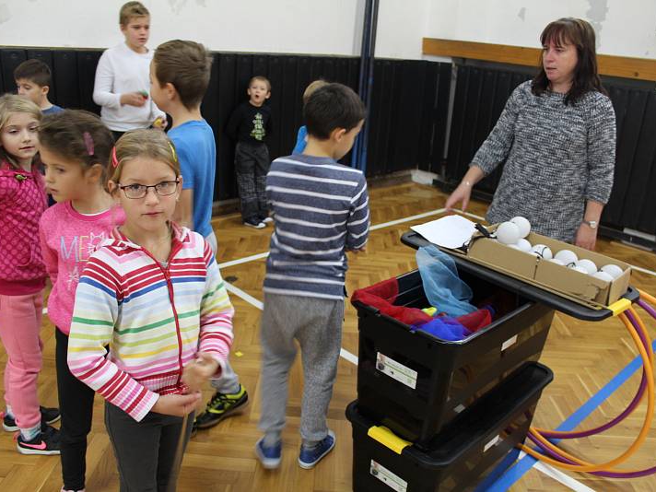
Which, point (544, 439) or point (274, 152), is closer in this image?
point (544, 439)

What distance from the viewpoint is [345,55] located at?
6.14 metres

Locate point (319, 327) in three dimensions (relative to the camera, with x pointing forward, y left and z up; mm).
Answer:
(2104, 31, -288)

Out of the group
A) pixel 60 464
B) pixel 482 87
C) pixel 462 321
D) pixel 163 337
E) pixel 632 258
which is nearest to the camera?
pixel 163 337

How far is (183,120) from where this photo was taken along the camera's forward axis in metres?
2.18

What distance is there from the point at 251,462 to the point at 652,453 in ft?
5.78

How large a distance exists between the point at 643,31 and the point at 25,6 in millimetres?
5054

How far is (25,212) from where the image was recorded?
2.10m

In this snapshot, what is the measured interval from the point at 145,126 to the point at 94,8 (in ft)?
3.02

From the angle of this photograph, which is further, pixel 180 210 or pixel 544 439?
pixel 544 439

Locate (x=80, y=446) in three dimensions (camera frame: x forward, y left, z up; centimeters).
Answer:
(198, 82, -67)

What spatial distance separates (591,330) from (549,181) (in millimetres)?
1611

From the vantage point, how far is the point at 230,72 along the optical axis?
512cm

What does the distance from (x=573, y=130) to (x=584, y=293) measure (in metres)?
0.96

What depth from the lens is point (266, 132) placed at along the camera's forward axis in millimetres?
5248

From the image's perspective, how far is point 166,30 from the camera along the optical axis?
4.75 metres

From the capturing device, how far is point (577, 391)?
306 cm

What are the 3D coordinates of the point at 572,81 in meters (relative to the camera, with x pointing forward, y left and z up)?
(2.46, -1.02, 0.68)

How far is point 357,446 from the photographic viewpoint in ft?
7.03

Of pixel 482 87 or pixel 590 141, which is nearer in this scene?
pixel 590 141

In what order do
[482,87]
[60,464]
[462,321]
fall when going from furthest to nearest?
[482,87], [60,464], [462,321]

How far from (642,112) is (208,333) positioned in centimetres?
497

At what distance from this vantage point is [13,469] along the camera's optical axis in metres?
2.27
